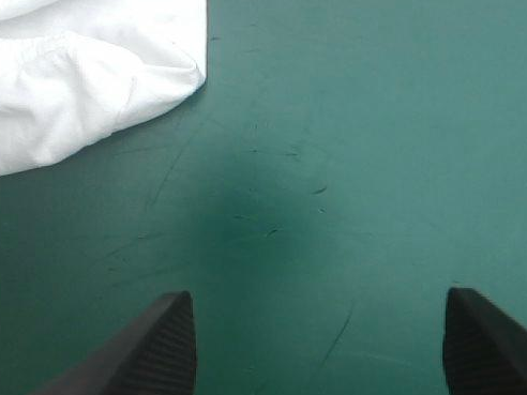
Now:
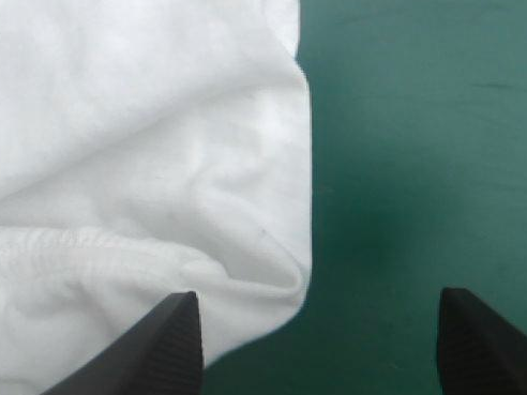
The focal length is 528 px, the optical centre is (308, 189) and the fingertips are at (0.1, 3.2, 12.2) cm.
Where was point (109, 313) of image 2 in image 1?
[84, 80]
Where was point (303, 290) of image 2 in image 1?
[197, 71]
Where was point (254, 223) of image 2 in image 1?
[168, 39]
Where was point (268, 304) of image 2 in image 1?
[171, 77]
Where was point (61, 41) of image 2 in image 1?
out of view
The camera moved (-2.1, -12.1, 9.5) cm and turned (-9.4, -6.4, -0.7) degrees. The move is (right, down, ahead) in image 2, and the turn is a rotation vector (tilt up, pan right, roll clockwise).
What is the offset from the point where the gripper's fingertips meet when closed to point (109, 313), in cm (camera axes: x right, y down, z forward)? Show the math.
Match in image 1: (84, 80)
Lens distortion: small
Corrected for the turn = (84, 80) rotated by (9.4, 6.4, 0.7) degrees = (144, -10)
Parallax in y = -10 - 313 = -323 px
Pixels from centre = -10 - 189 = -199 px
Depth = (focal length * move down - pixels from centre * move ahead) / parallax = (528 * (-12.1) - (-199) * 9.5) / (-323) = (-6388.8 - (-1890.5)) / (-323) = -4498.3 / (-323) = 13.9 cm
Right of the camera = (x - centre x) * depth / focal length = (109 - 308) * 13.9 / 528 = -5.2 cm
Down from the camera = (y - centre y) * depth / focal length = (313 - 189) * 13.9 / 528 = 3.3 cm
From the fingertips = (right, down, depth) - fingertips = (-5.2, 3.3, 13.9) - (0.1, 3.2, 12.2) = (-5.3, 0.1, 1.7) cm
Is that point where the fingertips would close? no
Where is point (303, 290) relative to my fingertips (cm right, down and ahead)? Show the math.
Match in image 1: (197, 71)
Lens distortion: small
Corrected for the turn = (197, 71) rotated by (9.4, 6.4, 0.7) degrees = (255, -22)
Parallax in y = -22 - 290 = -312 px
Pixels from centre = -22 - 189 = -211 px
Depth = (focal length * move down - pixels from centre * move ahead) / parallax = (528 * (-12.1) - (-211) * 9.5) / (-312) = (-6388.8 - (-2004.5)) / (-312) = -4384.3 / (-312) = 14.1 cm
Right of the camera = (x - centre x) * depth / focal length = (303 - 308) * 14.1 / 528 = -0.1 cm
Down from the camera = (y - centre y) * depth / focal length = (290 - 189) * 14.1 / 528 = 2.7 cm
From the fingertips = (right, down, depth) - fingertips = (-0.1, 2.7, 14.1) - (0.1, 3.2, 12.2) = (-0.2, -0.5, 1.9) cm
Is that point where the fingertips would close? no
